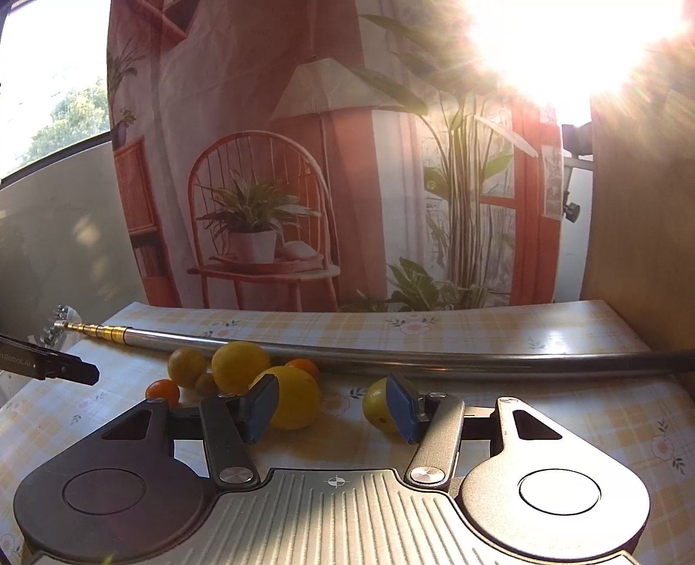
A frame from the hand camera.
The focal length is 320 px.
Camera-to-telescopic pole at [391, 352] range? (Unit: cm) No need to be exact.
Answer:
32 cm
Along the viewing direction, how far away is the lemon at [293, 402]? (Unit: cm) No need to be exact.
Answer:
25 cm
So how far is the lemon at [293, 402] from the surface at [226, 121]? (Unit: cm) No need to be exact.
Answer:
70 cm
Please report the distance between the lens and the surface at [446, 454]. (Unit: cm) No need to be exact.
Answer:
6 cm
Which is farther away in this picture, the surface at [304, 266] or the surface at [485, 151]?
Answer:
The surface at [304, 266]
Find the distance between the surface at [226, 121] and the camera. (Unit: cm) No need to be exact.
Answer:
66 cm
